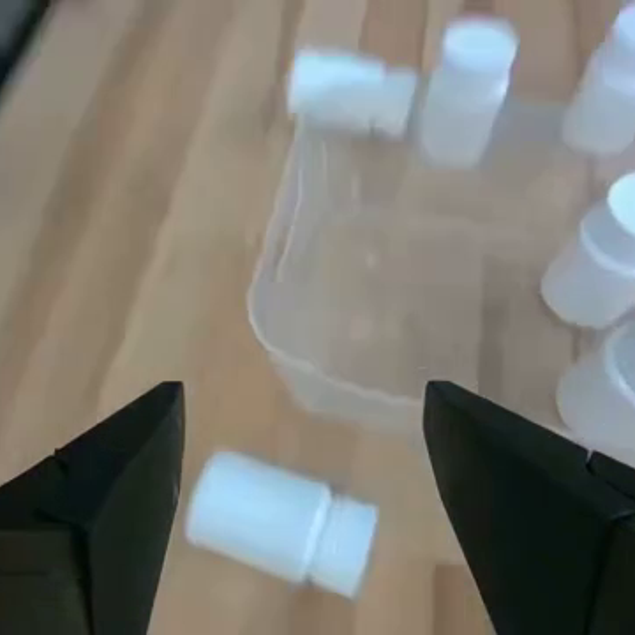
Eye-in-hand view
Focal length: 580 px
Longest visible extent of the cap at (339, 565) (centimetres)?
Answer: 3.3 centimetres.
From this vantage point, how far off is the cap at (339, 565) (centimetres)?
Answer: 21.0 centimetres.
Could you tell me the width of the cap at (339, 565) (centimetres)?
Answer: 1.8 centimetres.
